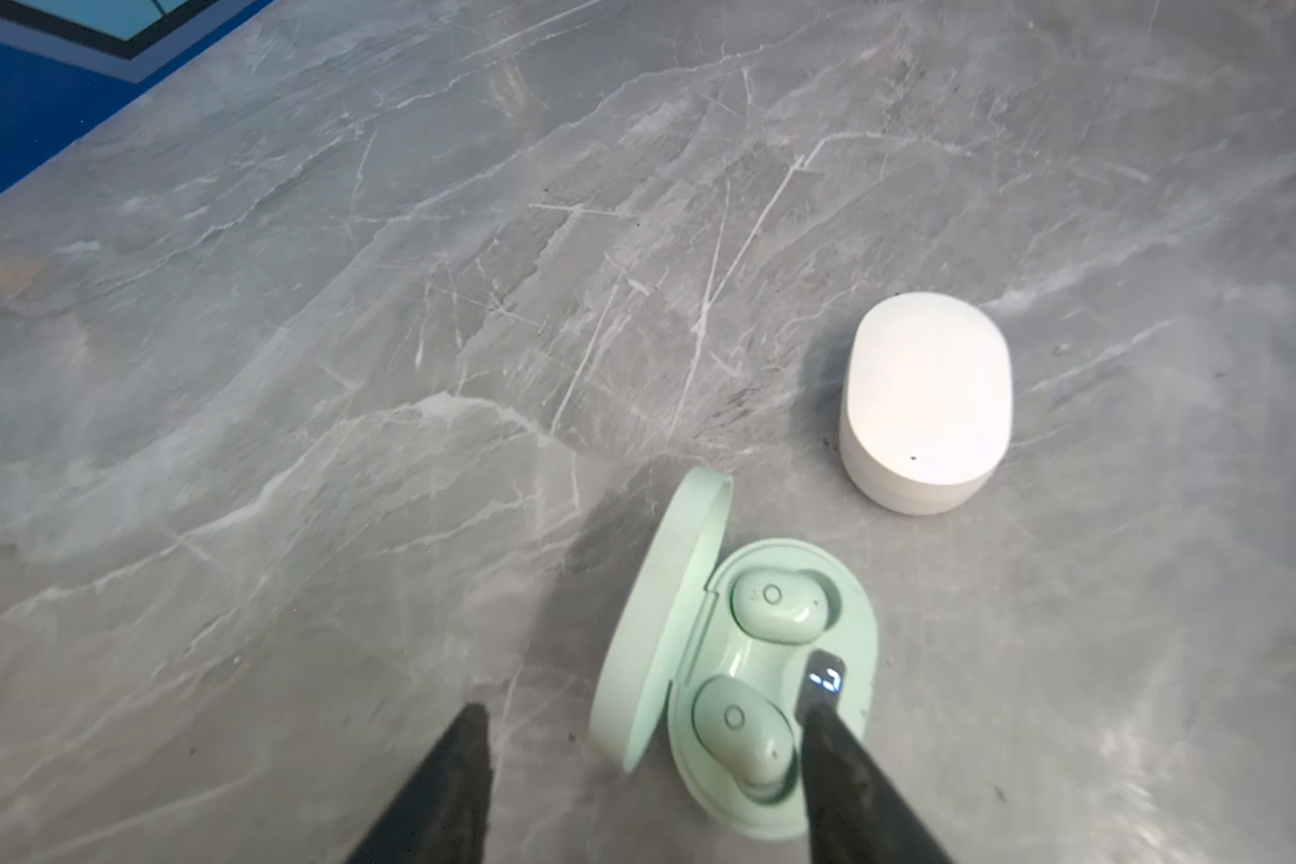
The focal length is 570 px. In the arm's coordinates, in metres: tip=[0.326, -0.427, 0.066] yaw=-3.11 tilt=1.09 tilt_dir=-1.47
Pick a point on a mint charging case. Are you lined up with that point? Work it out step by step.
Mint charging case: pixel (679, 641)
Where the gripper would land if it went straight down: (659, 762)
Offset right in the image ≈ 0.006 m
Offset up in the image ≈ 0.020 m
Image right, in the arm's axes = (cos(yaw), sin(yaw)) = (cos(-3.11), sin(-3.11)) = (-1.000, -0.032)
Image up, in the arm's axes = (-sin(yaw), cos(yaw)) = (0.032, -1.000)
Move = offset right × image right + offset up × image up = 0.006 × (-1.000, -0.032) + 0.020 × (0.032, -1.000) = (-0.005, -0.020) m
New position = tip + move = (0.326, -0.427) + (-0.005, -0.020) = (0.321, -0.447) m
Length of the move = √((-0.005)² + (-0.020)²) = 0.021 m
Lined up (within 0.02 m)? 0.021 ≥ 0.02, so no
